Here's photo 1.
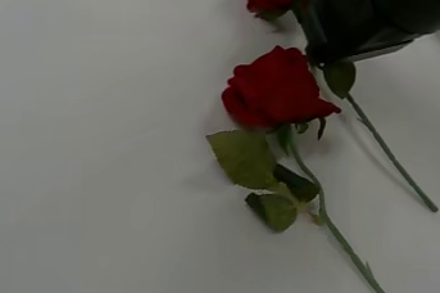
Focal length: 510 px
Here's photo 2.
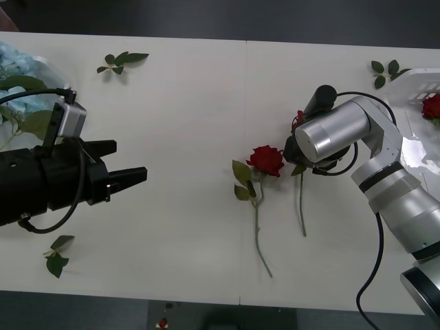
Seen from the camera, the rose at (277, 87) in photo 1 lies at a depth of 0.413 meters.
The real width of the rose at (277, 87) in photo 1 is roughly 0.078 meters.
